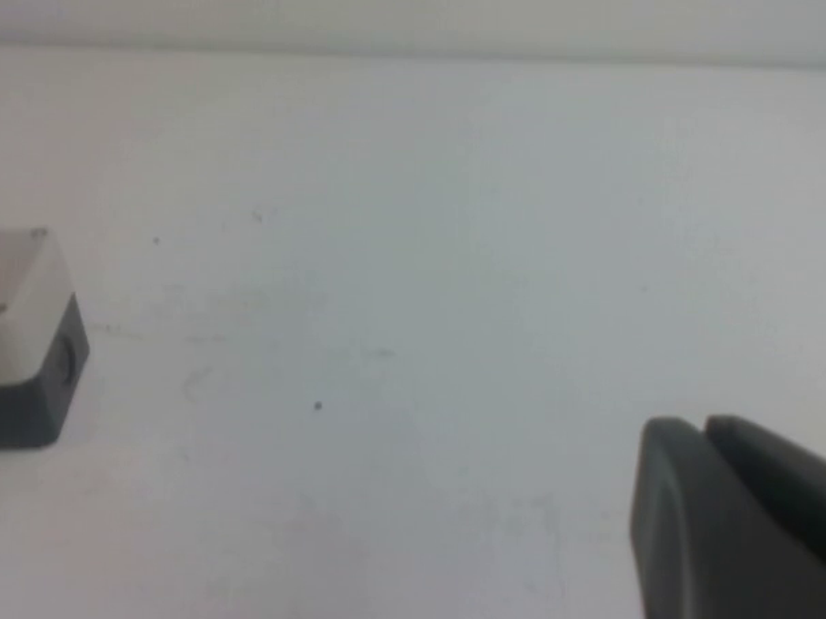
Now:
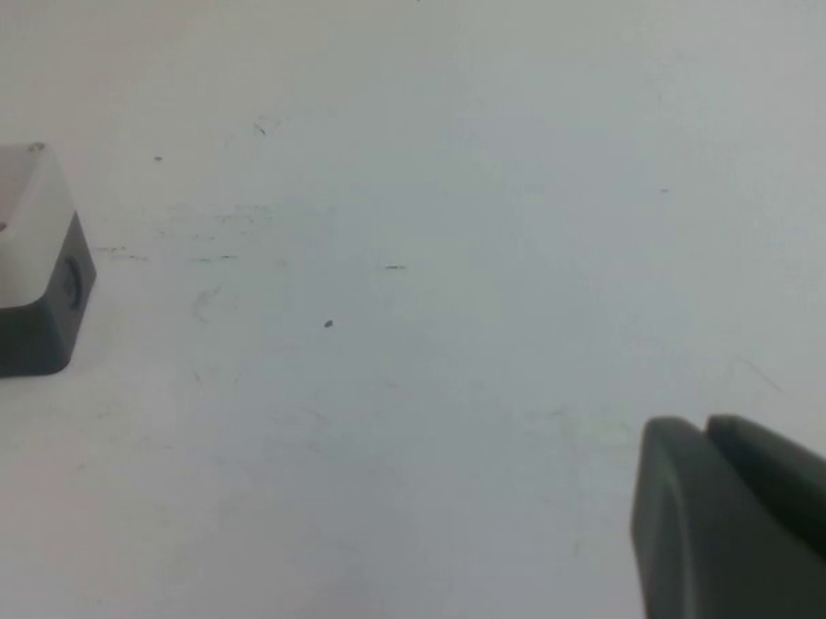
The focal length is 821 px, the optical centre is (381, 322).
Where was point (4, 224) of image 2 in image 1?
[5, 305]
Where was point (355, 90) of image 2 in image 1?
[346, 179]
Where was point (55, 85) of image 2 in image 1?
[56, 165]
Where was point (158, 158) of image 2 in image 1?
[155, 240]
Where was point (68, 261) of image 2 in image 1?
[64, 339]
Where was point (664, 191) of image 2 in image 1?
[641, 285]
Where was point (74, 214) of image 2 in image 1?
[72, 295]
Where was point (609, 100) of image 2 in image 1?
[589, 196]
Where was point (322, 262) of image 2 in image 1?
[311, 345]
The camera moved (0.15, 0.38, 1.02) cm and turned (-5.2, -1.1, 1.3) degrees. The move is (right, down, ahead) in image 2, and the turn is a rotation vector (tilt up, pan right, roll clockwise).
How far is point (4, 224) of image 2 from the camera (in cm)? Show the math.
Same point in image 1: (5, 305)
Lens distortion: small
With the camera's turn undone = (5, 305) rotated by (5.2, 1.1, -1.3) degrees = (21, 239)
Disparity in x = 21 − 4 = 17 px
Pixels from centre = 21 − 381 = -360 px
Depth = (focal length × move right − pixels from centre × move ahead) / disparity = (821 × 0.15 − (-360) × 1.02) / 17 = (123.15 − (-367.2)) / 17 = 490.35 / 17 = 28.8 cm
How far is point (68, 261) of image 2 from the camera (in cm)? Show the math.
Same point in image 1: (64, 339)
Lens distortion: small
With the camera's turn undone = (64, 339) rotated by (5.2, 1.1, -1.3) degrees = (81, 272)
Disparity in x = 81 − 68 = 13 px
Pixels from centre = 81 − 381 = -300 px
Depth = (focal length × move right − pixels from centre × move ahead) / disparity = (821 × 0.15 − (-300) × 1.02) / 13 = (123.15 − (-306)) / 13 = 429.15 / 13 = 33.0 cm
